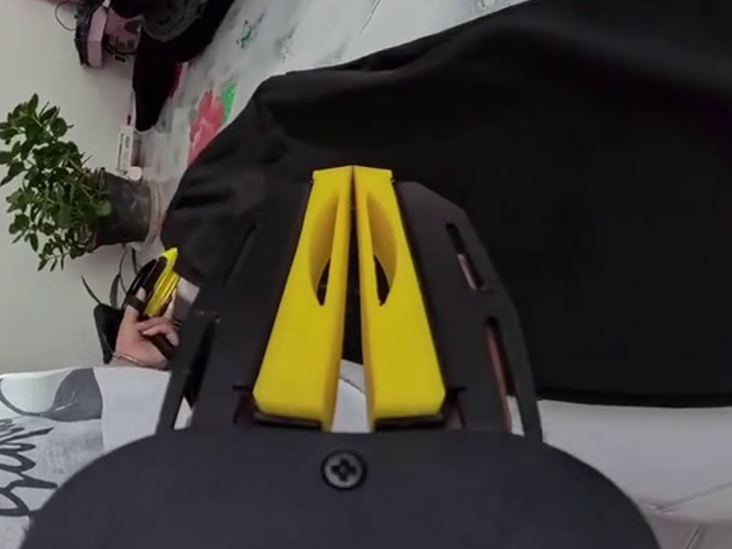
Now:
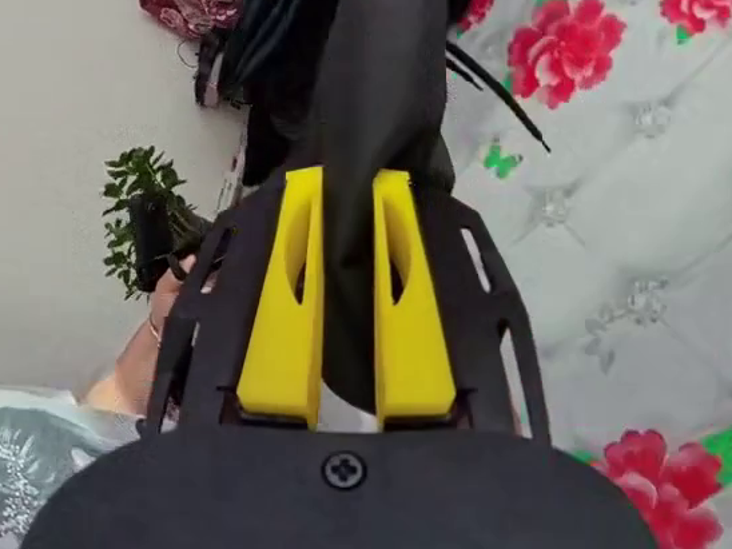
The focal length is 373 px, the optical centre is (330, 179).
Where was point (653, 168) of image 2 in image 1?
out of view
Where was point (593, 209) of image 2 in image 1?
out of view
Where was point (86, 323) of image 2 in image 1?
[10, 316]
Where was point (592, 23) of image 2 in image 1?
out of view
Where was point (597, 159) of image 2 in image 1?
out of view
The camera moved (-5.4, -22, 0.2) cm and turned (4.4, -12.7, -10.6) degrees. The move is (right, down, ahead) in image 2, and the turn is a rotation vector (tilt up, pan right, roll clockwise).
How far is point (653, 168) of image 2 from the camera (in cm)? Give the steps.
Match in image 1: out of view, so can't triangulate
Estimated depth ≈ 29.2 cm
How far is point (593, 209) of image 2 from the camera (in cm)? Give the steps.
Match in image 1: out of view, so can't triangulate
Estimated depth ≈ 34.5 cm
